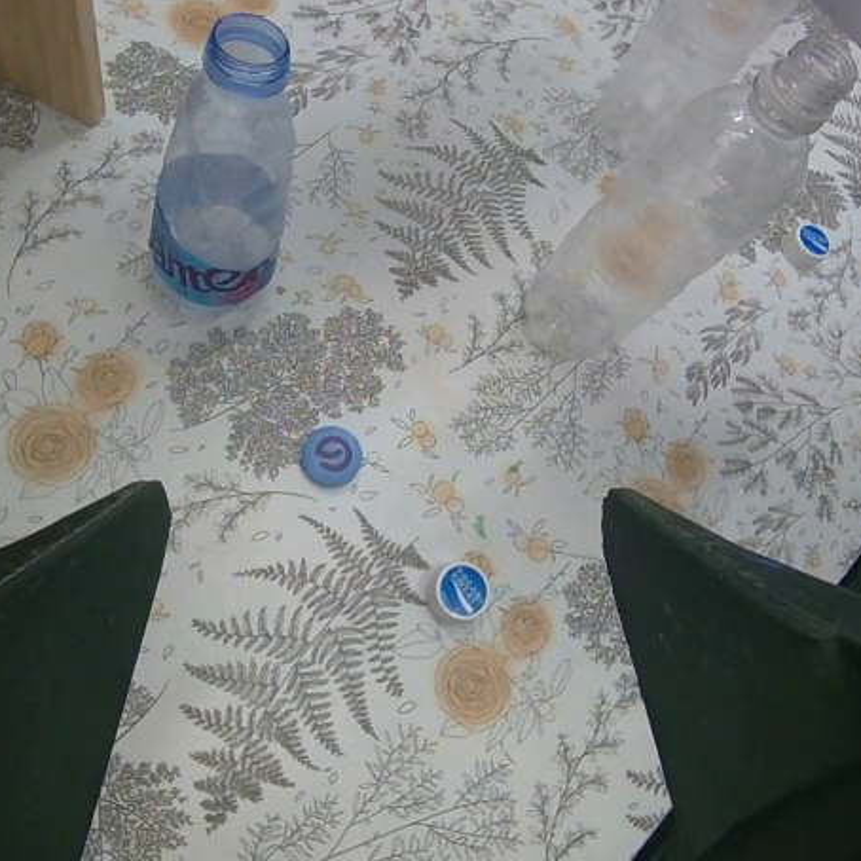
If you index the photo as a matrix with rows counted from the top, does the small round blue plastic cap at <330, 452> sit in a later row than the labelled bottle at <228, 158>? Return JSON. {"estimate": "yes"}
Reading the image from its top edge downward, does the labelled bottle at <228, 158> come before the small round blue plastic cap at <330, 452>? Return JSON. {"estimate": "yes"}
